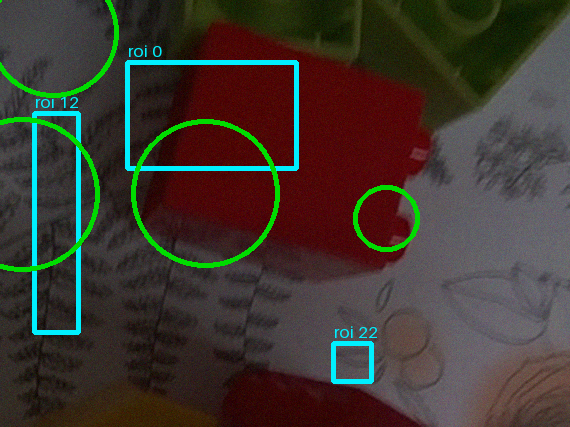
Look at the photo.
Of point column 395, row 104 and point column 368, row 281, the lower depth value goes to point column 395, row 104.
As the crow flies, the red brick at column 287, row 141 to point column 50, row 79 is 0.052 metres.
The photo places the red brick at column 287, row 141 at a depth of 0.122 metres.
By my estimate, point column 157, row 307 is 0.143 metres from the camera.
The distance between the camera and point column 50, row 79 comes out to 0.143 metres.
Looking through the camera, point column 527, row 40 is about 0.151 metres away.
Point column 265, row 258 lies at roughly 0.140 metres from the camera.
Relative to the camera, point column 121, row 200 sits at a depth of 0.144 metres.
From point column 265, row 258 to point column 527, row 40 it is 0.065 metres.
